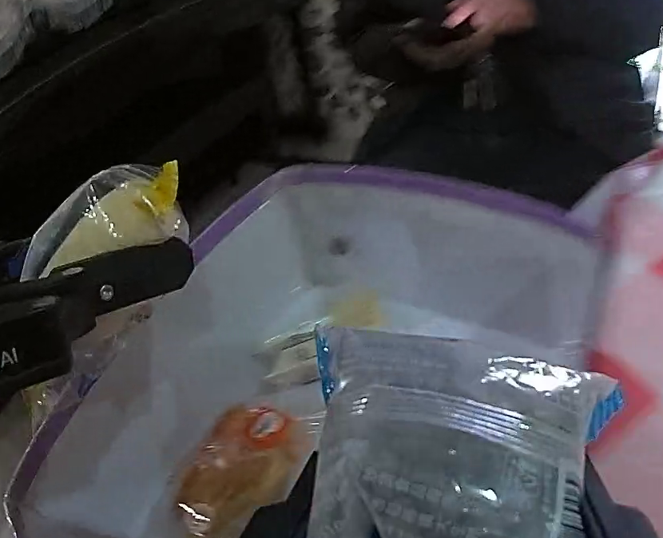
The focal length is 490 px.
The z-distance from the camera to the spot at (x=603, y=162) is 56.4 centimeters.
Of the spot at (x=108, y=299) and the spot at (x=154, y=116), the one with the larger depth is the spot at (x=154, y=116).
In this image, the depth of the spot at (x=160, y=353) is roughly 30.5 centimeters.
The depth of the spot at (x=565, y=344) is 30.2 centimeters.
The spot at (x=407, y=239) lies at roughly 34.2 centimeters from the camera.
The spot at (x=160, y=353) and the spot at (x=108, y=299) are 17.4 centimeters apart.
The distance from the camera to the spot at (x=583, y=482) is 8.4 centimeters.
